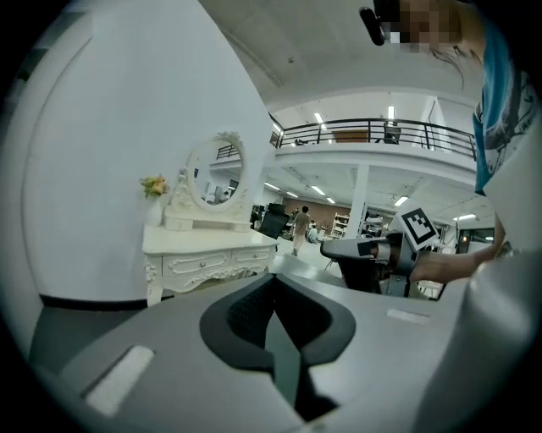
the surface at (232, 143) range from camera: 1.011 metres
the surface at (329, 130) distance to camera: 2.905 metres
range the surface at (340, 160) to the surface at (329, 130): 1.127 metres
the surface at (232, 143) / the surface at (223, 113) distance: 0.268 metres
